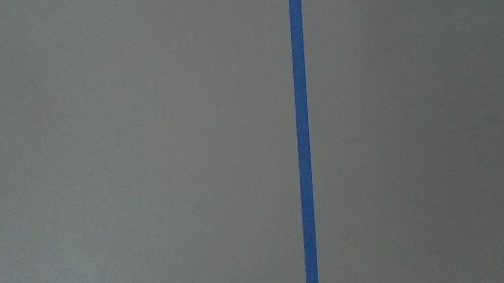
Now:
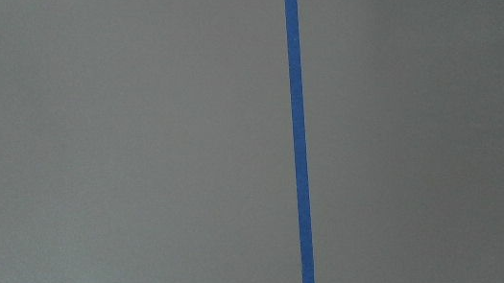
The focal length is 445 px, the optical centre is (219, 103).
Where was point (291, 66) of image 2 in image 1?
[294, 51]
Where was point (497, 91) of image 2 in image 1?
[502, 76]
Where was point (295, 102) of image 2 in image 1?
[298, 87]
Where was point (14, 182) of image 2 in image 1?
[13, 170]
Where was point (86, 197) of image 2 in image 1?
[86, 184]
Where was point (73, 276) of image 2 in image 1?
[73, 265]
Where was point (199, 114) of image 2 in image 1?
[200, 100]
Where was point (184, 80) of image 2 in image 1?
[186, 65]
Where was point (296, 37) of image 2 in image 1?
[299, 22]
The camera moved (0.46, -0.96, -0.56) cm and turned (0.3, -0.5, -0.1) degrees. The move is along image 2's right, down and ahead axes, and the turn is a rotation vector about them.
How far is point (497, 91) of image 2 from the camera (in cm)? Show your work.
In image 1: (502, 76)
Lens distortion: small
Corrected for the turn = (502, 76) rotated by (-0.3, 0.5, 0.1) degrees = (507, 79)
Disparity in y = 79 - 91 = -12 px
Pixels from centre = 79 - 103 = -24 px
Depth = (focal length × move down - pixels from centre × move ahead) / disparity = (445 × (-0.96) - (-24) × (-0.56)) / (-12) = (-427.2 - 13.44) / (-12) = -440.64 / (-12) = 36.7 cm
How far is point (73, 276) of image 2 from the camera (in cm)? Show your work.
In image 1: (73, 265)
Lens distortion: small
Corrected for the turn = (73, 265) rotated by (-0.3, 0.5, 0.1) degrees = (77, 267)
Disparity in y = 267 - 276 = -9 px, too small to triangulate
Depth by eye ≈ 37.9 cm
